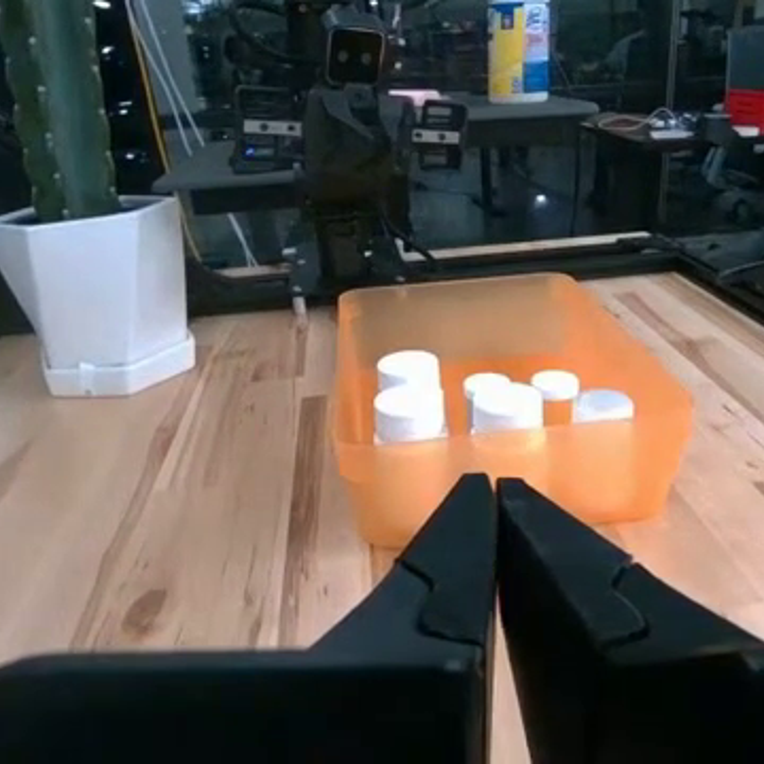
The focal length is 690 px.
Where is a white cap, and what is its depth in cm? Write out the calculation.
Position in the image: (601, 404)
Edges: (576, 405), (633, 405)
Span in pixels = 633 - 576 = 57 px
Physical span ≈ 3.0 cm
Depth = focal length · physical span / span in pixels = 690 · 3.0 / 57 = 36.3 cm
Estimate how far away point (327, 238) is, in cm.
70.6
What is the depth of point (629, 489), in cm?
36.3
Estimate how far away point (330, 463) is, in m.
0.445
